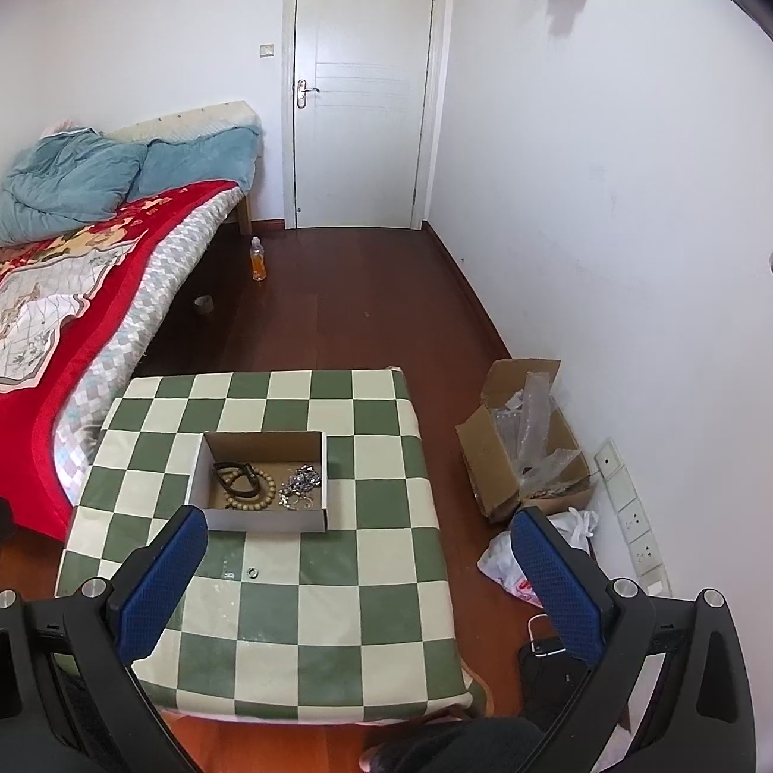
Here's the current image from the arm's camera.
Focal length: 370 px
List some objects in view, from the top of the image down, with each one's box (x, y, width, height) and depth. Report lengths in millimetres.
blue pillow: [127, 127, 133, 74], 1624 mm
brown cardboard box: [457, 360, 135, 163], 870 mm
brown cardboard box: [186, 432, 142, 101], 540 mm
white power strip: [595, 439, 76, 158], 587 mm
silver chain jewelry: [279, 464, 43, 46], 524 mm
wooden bead bracelet: [223, 468, 53, 43], 494 mm
white plastic bag: [477, 508, 121, 100], 805 mm
black bag: [518, 620, 71, 112], 624 mm

